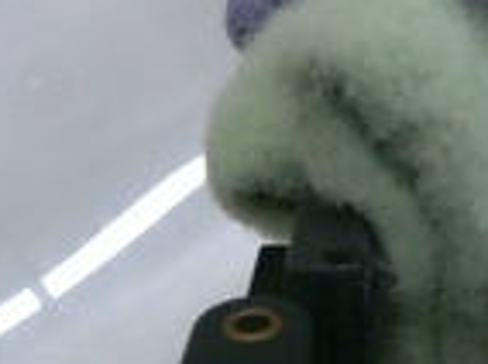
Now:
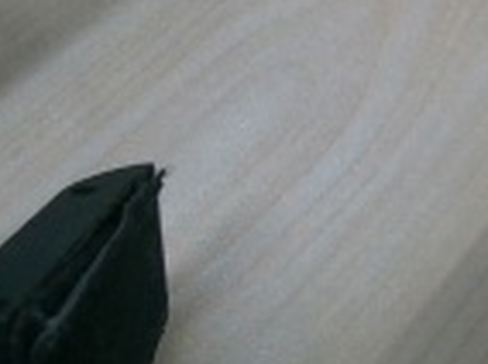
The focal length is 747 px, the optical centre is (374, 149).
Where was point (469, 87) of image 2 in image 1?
out of view
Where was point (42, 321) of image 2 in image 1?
on the gripper
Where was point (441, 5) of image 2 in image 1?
out of view
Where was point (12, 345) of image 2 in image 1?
on the gripper
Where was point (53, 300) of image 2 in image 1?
on the gripper
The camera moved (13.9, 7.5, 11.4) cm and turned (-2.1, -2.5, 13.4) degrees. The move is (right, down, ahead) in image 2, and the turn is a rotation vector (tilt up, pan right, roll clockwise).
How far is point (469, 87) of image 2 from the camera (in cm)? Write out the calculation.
In image 1: out of view, so can't triangulate
Depth by eye ≈ 13.4 cm
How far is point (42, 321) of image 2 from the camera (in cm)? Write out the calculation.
In image 1: it moves with the camera, so can't triangulate
Depth by eye ≈ 6.1 cm
